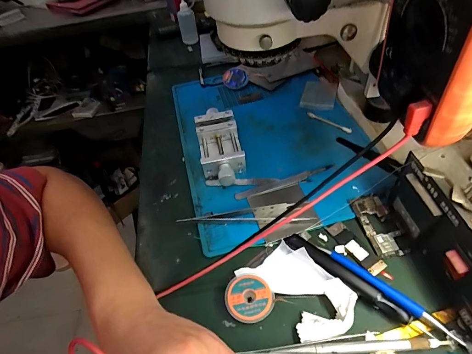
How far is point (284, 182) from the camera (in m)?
0.375
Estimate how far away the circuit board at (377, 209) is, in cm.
32.3
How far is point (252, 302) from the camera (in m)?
0.280
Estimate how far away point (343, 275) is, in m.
0.279
